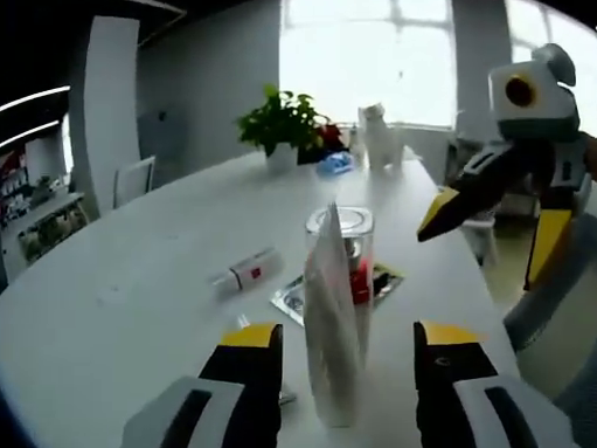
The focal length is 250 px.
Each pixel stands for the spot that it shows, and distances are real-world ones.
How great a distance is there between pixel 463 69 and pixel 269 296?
2.469 m

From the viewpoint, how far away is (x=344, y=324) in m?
0.087

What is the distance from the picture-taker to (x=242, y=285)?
340 mm

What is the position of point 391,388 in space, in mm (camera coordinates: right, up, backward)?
(79, -153, -179)

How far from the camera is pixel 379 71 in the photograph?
1.899 m

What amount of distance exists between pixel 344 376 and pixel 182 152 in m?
3.102

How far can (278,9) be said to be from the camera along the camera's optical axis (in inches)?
71.48

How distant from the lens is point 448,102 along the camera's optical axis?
1.815 metres

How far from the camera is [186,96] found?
7.874 ft

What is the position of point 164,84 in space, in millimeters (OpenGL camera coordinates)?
(-1754, 1673, -2399)

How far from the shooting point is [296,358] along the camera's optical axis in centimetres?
23.0

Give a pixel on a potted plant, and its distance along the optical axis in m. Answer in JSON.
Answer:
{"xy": [280, 124], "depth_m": 0.935}

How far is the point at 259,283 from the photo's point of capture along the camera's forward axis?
1.161 feet

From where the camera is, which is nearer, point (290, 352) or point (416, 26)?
point (290, 352)

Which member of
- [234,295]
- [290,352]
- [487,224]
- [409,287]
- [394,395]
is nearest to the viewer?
[394,395]

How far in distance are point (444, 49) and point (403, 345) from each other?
2547 millimetres

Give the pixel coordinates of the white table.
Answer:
[116, 305]

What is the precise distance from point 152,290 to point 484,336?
0.473m

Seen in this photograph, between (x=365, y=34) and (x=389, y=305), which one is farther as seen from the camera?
(x=365, y=34)
